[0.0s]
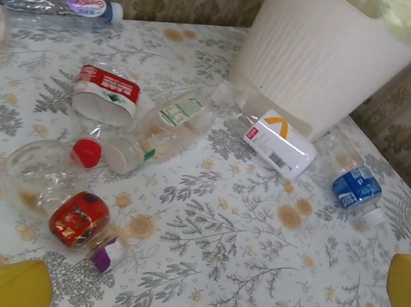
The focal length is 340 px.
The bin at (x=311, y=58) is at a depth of 464 millimeters.
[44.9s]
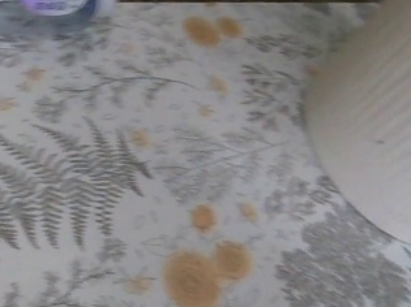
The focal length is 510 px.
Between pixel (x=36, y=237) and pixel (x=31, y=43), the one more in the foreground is pixel (x=36, y=237).
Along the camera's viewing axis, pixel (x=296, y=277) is 414 millimeters out.
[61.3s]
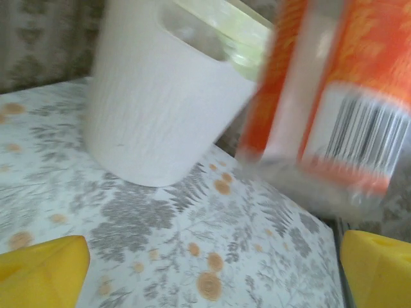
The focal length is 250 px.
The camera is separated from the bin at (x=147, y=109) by 323 millimeters.
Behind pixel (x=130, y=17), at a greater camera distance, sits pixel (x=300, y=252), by 232 millimeters.
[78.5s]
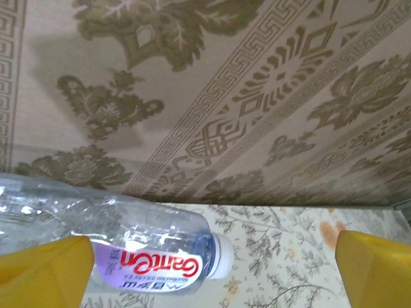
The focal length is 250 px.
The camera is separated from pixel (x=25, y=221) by 155 millimeters.
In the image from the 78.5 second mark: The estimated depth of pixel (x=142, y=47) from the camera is 99 millimeters.
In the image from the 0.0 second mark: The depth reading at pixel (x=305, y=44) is 460 millimeters.
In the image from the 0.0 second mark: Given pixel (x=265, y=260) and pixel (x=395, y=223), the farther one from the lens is pixel (x=395, y=223).
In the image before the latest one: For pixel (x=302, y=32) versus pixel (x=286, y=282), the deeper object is pixel (x=286, y=282).
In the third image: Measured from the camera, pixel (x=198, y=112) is 329 millimeters away.
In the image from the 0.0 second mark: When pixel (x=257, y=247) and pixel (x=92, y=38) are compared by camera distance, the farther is pixel (x=92, y=38).
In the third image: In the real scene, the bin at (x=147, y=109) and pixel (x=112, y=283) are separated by 215 millimeters, point to point.
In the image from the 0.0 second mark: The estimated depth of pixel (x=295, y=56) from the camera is 477 millimeters.
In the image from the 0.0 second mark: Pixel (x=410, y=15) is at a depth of 384 millimeters.
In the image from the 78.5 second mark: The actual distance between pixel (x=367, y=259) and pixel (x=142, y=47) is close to 108 millimeters.
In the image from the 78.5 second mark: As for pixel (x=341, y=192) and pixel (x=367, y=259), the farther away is pixel (x=341, y=192).
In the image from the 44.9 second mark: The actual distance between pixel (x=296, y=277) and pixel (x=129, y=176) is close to 156 millimeters.
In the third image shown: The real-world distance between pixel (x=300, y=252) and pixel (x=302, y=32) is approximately 488 millimeters.
